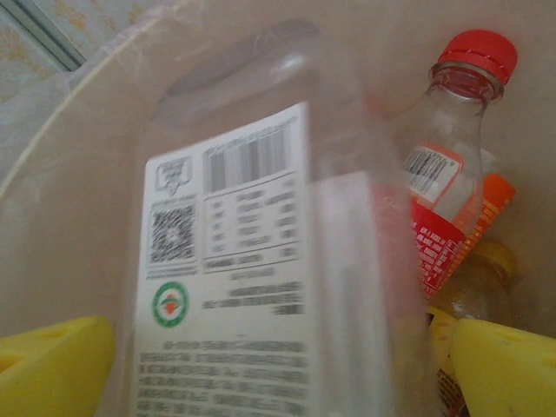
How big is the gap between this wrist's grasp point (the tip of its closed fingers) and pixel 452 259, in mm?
78

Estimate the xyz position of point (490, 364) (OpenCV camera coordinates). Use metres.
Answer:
(0.048, 0.037, 0.078)

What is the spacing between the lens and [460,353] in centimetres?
9.0

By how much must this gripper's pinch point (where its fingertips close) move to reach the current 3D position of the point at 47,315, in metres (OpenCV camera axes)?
(-0.087, 0.005, 0.031)

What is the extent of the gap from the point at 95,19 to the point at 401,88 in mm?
501

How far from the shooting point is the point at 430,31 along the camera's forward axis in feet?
0.51

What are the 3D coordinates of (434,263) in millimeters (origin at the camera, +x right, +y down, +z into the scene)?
(58, 22, 128)

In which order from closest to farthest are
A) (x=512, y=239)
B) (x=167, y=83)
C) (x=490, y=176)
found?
(x=167, y=83) < (x=490, y=176) < (x=512, y=239)

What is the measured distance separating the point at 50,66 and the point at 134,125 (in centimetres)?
58.5

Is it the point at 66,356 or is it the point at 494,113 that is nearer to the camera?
the point at 66,356

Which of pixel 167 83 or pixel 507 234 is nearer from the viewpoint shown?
pixel 167 83

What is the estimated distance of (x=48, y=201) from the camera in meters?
0.12

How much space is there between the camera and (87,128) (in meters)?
0.13

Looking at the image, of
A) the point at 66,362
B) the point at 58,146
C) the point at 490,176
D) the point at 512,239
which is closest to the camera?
the point at 66,362

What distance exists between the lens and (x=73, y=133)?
4.99 inches

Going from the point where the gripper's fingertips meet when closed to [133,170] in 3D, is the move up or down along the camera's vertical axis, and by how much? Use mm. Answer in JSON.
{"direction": "up", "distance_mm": 51}

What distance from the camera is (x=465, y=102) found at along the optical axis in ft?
0.48

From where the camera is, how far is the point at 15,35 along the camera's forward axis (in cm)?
52.0

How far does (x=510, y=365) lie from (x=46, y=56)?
2.369ft

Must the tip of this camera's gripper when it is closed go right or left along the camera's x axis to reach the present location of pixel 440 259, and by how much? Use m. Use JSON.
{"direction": "right", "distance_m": 0.060}

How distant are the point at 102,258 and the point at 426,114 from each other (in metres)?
0.16

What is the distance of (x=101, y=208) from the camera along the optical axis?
0.14 meters

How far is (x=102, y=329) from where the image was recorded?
0.289 feet

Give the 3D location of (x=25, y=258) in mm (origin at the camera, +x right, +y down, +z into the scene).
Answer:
(-90, 19, 118)

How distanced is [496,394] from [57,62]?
0.72 meters

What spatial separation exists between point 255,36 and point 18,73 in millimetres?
579

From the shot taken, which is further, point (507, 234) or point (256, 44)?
point (507, 234)
